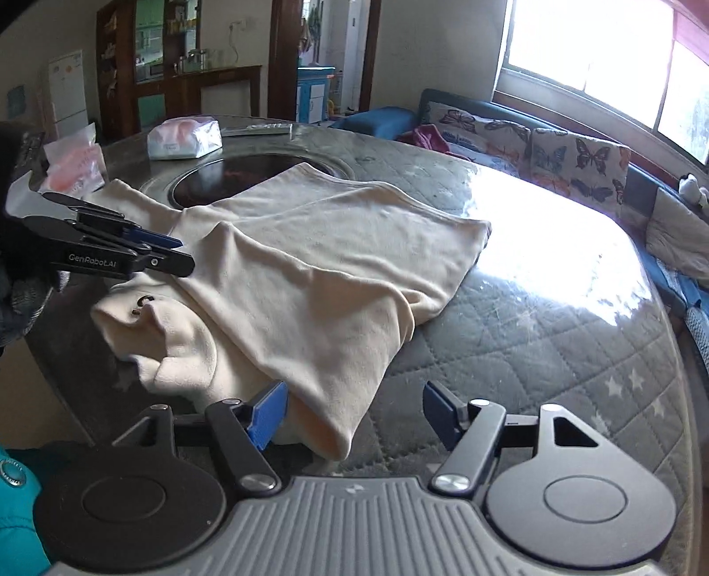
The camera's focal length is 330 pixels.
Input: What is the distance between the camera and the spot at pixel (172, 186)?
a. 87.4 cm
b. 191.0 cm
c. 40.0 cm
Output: c. 40.0 cm
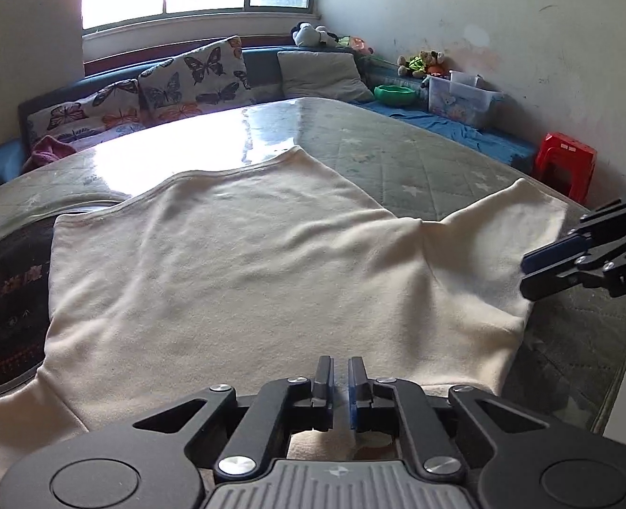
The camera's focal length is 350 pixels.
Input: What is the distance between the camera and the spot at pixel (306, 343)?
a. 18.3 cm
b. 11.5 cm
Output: a. 18.3 cm
